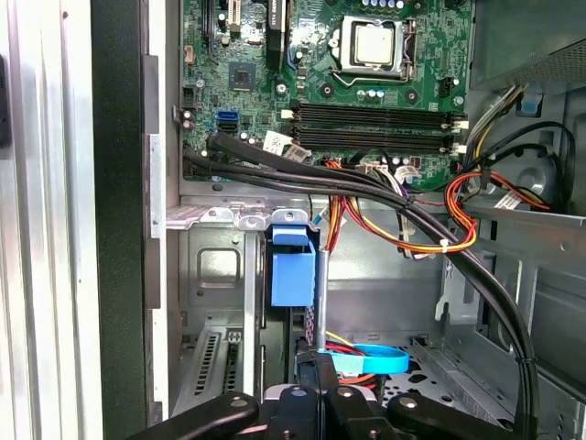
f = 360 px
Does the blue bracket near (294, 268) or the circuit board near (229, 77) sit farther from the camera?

circuit board

